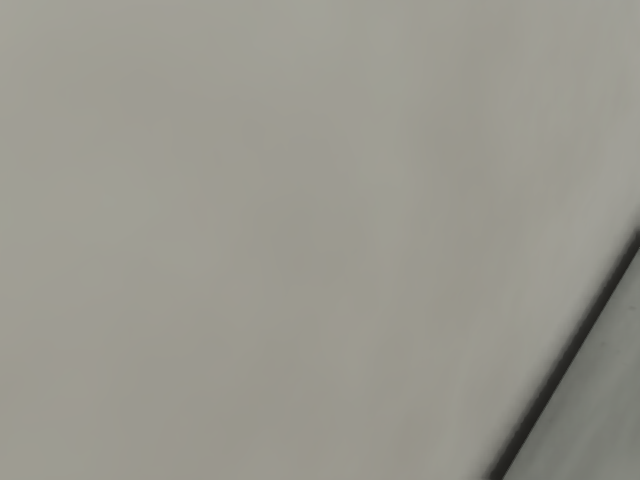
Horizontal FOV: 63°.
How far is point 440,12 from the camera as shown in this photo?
0.761 ft

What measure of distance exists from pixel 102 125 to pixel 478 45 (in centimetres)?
19.4

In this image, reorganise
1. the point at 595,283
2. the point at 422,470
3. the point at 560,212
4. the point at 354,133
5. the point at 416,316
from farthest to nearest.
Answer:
the point at 595,283
the point at 560,212
the point at 422,470
the point at 416,316
the point at 354,133

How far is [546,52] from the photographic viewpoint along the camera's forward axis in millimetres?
315

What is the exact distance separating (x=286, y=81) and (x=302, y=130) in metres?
0.019

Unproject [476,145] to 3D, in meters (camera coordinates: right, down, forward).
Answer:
(0.085, -0.051, 0.283)

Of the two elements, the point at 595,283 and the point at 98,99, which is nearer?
the point at 98,99

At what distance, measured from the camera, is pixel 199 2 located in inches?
5.93

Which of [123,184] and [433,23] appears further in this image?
[433,23]

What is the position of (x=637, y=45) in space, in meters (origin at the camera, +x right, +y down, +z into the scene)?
(0.261, -0.160, 0.428)

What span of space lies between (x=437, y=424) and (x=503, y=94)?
206mm

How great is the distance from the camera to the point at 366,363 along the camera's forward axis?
259mm

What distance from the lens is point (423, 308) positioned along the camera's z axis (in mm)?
285

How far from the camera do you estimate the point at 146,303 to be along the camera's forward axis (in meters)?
0.163

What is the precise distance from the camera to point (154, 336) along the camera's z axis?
0.168m

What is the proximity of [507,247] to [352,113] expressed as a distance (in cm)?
18.4

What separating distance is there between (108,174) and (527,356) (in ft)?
1.238

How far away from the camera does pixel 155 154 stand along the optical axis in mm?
153

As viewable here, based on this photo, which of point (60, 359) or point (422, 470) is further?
point (422, 470)

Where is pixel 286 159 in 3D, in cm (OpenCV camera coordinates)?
(-1.2, -2.9, 18.9)

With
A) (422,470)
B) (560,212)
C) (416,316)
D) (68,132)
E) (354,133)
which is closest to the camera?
(68,132)

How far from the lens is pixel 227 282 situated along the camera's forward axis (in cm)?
18.3
